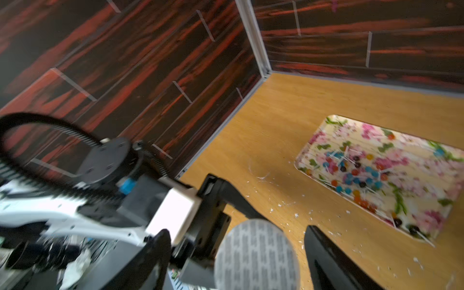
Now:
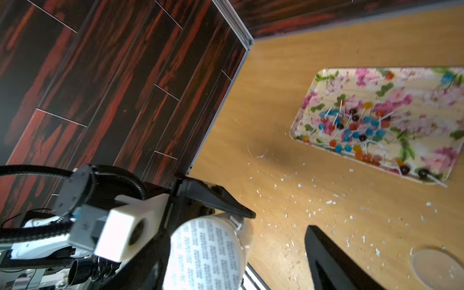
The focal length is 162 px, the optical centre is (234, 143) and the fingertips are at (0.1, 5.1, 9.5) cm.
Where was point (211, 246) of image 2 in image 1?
[270, 250]
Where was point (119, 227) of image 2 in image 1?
[176, 207]
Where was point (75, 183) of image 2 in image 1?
[108, 153]
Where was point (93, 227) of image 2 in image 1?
[149, 202]
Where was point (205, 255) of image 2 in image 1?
[263, 257]
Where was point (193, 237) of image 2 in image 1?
[252, 237]
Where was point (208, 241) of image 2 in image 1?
[268, 245]
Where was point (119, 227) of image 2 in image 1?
[177, 207]
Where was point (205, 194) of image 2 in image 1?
[236, 197]
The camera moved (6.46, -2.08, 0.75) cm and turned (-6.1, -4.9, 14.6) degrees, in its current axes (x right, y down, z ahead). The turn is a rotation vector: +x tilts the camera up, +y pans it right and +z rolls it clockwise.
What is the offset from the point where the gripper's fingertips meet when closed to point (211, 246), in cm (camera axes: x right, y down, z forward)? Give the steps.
In image 1: (270, 250)
Lens distortion: small
Corrected for the turn = (270, 250) rotated by (6.1, 4.9, -14.6) degrees = (305, 216)
Shift in x = 305 - 211 = 94 px
Pixels from centre = 305 - 234 = 71 px
Depth = (focal length × move right - pixels from centre × move ahead) / shift = (162 × 6.46 - 71 × 0.75) / 94 = (1046.52 - 53.25) / 94 = 993.27 / 94 = 10.6 cm
Right of the camera ≈ -1.5 cm
Down from the camera ≈ 6.2 cm
From the fingertips = (right, down, depth) - fingertips = (-1.5, 6.2, 10.6) - (0.1, 5.1, 9.5) = (-1.6, 1.1, 1.1) cm
Would the fingertips close on that exact spot? maybe
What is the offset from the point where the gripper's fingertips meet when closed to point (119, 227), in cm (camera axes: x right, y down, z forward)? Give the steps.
In image 1: (176, 207)
Lens distortion: small
Corrected for the turn = (176, 207) rotated by (6.1, 4.9, -14.6) degrees = (208, 197)
Shift in x = 208 - 119 = 89 px
Pixels from centre = 208 - 234 = -26 px
Depth = (focal length × move right - pixels from centre × move ahead) / shift = (162 × 6.46 - (-26) × 0.75) / 89 = (1046.52 - (-19.5)) / 89 = 1066.02 / 89 = 12.0 cm
Right of the camera ≈ -8.6 cm
Down from the camera ≈ 5.8 cm
From the fingertips = (right, down, depth) - fingertips = (-8.6, 5.8, 12.0) - (0.1, 5.1, 9.5) = (-8.7, 0.7, 2.5) cm
Would the fingertips close on that exact spot? no
